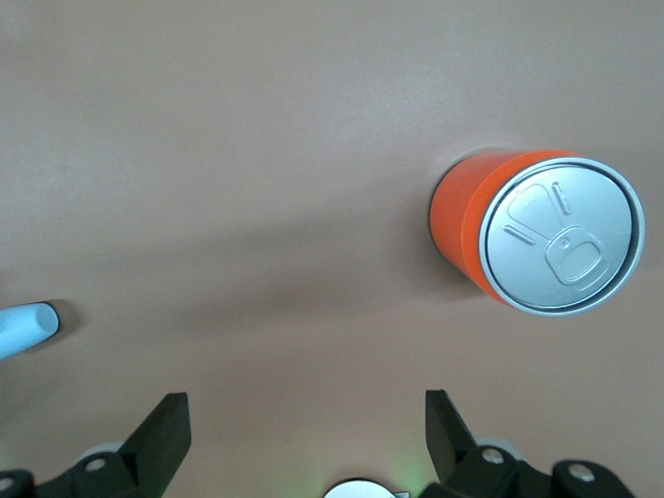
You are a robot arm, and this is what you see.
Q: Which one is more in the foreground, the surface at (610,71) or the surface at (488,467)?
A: The surface at (488,467)
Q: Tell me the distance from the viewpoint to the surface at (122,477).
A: 9.9 cm
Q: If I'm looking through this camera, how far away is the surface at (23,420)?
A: 70.7 cm
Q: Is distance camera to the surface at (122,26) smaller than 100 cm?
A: Yes
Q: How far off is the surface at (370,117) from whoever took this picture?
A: 57.5 cm
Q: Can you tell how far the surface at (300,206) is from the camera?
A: 60.7 cm
